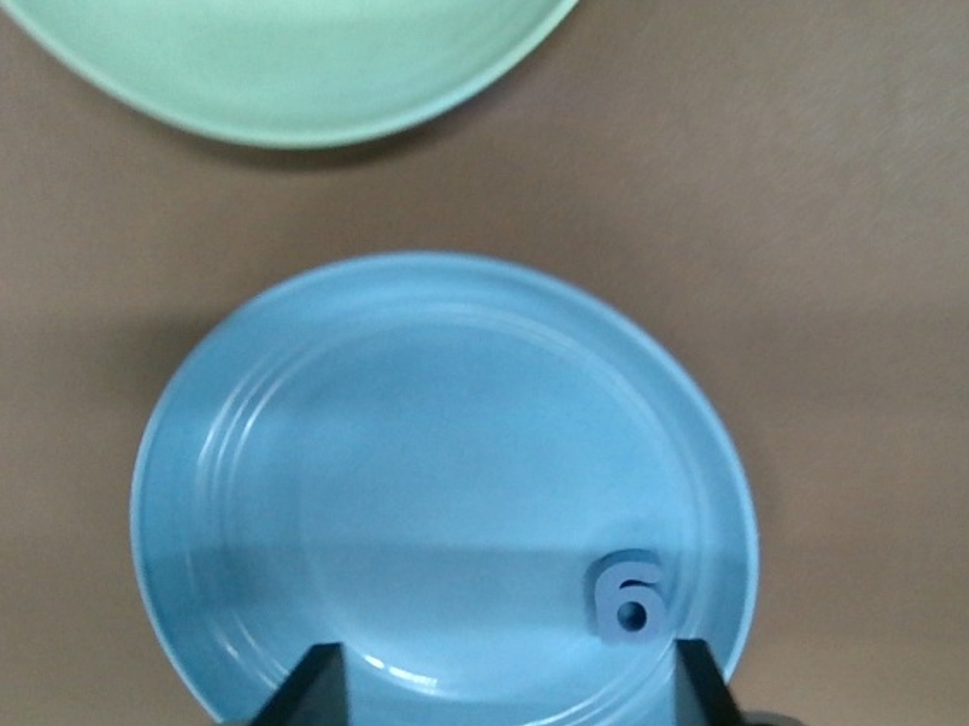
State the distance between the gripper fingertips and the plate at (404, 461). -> 8.3 centimeters in a straight line.
